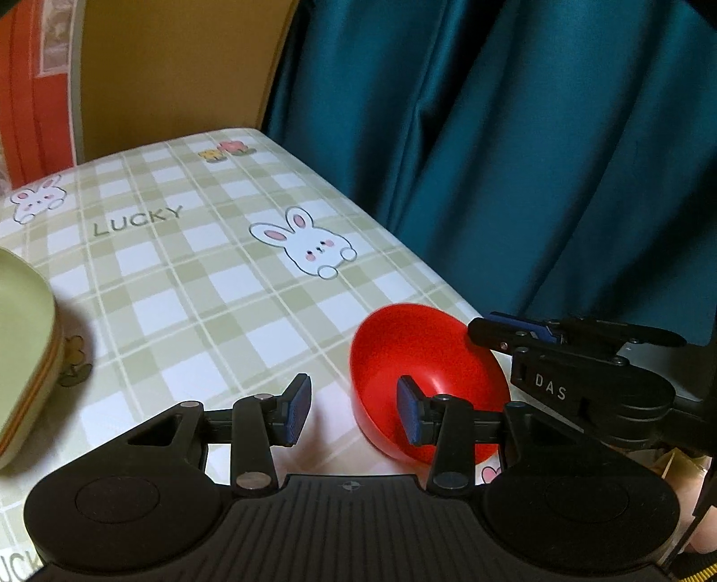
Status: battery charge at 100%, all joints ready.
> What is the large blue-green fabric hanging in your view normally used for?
It looks like a curtain, which is normally used to block light or give privacy.
> What depth does the camera see the red bowl at (417, 363) at (cm)? A rough figure will do.
It's roughly 23 centimetres from the lens.
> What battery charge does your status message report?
100%
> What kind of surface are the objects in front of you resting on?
A checked tablecloth with cartoon rabbits
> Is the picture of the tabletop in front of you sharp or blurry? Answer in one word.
Sharp
